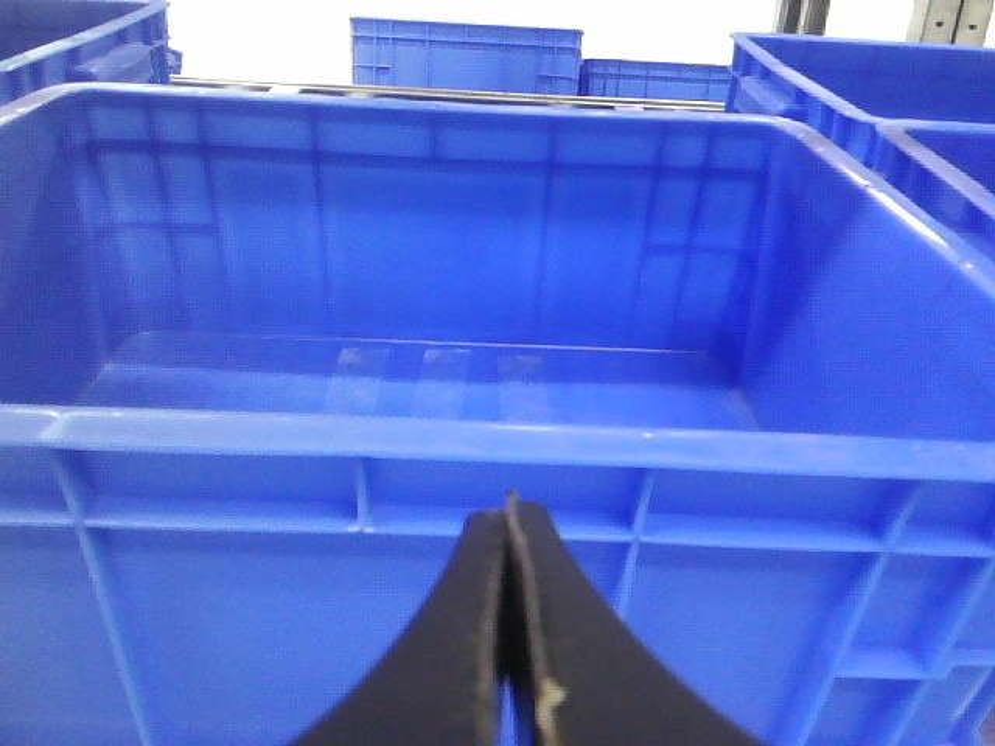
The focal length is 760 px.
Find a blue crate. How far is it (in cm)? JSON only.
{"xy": [395, 53], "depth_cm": 118.5}
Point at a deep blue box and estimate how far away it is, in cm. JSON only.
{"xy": [624, 78], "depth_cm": 140.9}
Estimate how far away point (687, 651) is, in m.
0.212
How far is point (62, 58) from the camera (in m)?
0.499
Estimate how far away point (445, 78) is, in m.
1.197
